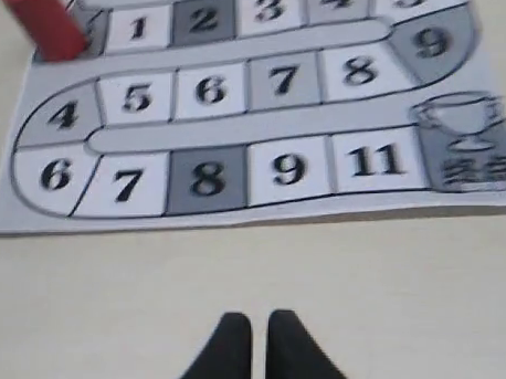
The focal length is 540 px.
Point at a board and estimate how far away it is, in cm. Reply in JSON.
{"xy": [221, 103], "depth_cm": 33.9}
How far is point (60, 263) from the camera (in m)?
0.297
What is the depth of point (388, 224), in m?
0.275
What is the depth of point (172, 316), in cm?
26.9
